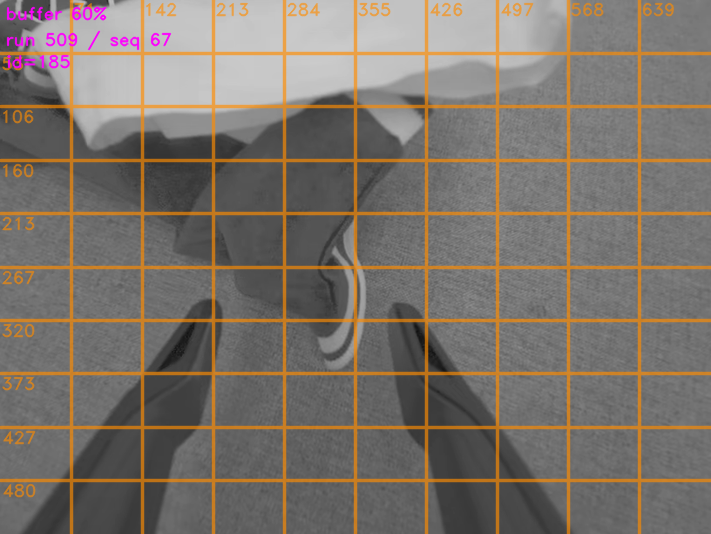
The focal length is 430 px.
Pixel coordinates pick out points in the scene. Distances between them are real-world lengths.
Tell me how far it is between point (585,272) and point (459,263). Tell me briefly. Approximately 48 millimeters.
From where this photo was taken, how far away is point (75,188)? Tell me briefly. Its depth is about 165 millimeters.
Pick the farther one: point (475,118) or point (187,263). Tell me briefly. Point (475,118), I'd say.
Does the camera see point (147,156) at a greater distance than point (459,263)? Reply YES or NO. NO.
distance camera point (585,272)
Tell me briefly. Point (585,272) sits about 172 millimeters away.
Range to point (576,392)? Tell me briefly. Point (576,392) sits about 157 millimeters away.
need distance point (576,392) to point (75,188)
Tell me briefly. It's about 206 millimeters.
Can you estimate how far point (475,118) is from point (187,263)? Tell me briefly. Straight line: 137 millimeters.
